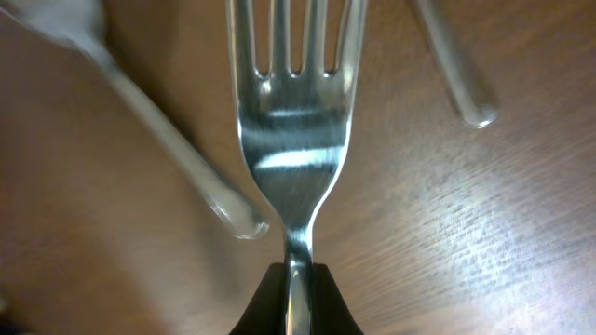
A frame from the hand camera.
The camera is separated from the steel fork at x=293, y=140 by 76 millimetres.
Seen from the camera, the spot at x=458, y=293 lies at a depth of 184 millimetres.
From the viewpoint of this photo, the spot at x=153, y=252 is 172 millimetres away.
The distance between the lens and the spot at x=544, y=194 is 166 millimetres.
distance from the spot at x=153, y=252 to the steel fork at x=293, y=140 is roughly 137 millimetres
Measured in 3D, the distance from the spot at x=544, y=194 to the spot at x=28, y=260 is 295 millimetres.
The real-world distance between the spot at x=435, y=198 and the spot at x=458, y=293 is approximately 67 millimetres.
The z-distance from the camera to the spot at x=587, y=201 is 167 millimetres.
